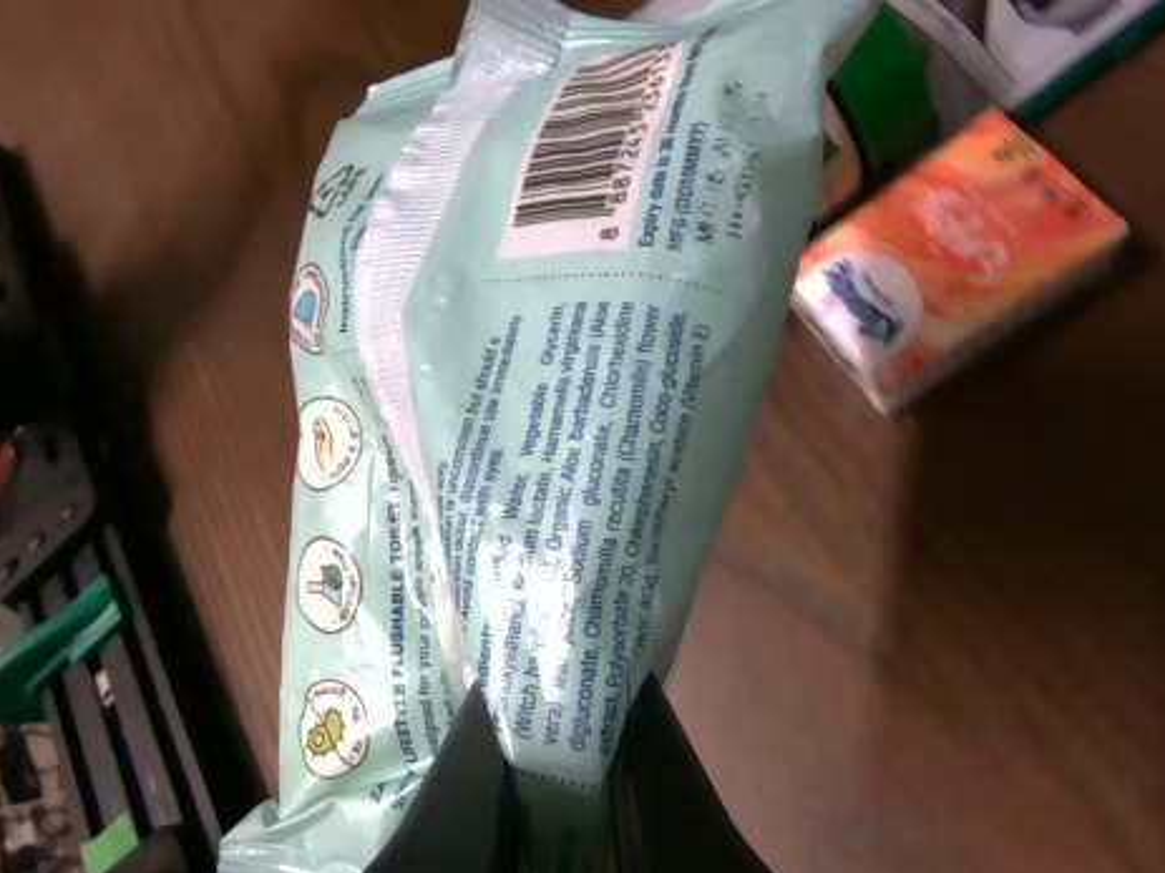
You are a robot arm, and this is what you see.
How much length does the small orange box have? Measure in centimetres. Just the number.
7.6
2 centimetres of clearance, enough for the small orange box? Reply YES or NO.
NO
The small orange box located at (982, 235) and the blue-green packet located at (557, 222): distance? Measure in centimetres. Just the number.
16.9
